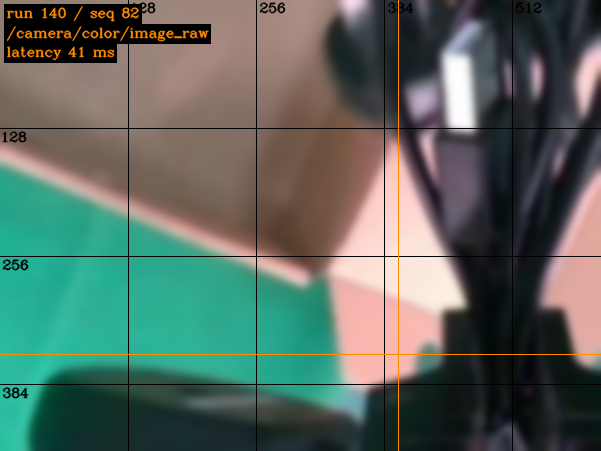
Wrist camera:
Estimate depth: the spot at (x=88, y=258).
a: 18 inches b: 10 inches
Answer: a
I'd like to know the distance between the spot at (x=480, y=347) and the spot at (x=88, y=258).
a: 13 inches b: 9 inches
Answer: a
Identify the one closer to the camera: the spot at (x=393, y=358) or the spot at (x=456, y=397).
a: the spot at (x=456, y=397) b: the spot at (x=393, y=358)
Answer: a
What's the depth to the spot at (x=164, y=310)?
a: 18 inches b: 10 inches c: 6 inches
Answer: a
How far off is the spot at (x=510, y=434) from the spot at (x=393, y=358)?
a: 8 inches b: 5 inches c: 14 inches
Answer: c
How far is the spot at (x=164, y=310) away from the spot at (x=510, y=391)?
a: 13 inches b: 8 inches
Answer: a
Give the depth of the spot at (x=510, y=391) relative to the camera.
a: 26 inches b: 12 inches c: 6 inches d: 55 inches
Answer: c
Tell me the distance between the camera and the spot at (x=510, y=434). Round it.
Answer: 6 inches
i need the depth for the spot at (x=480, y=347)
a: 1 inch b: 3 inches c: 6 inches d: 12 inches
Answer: c
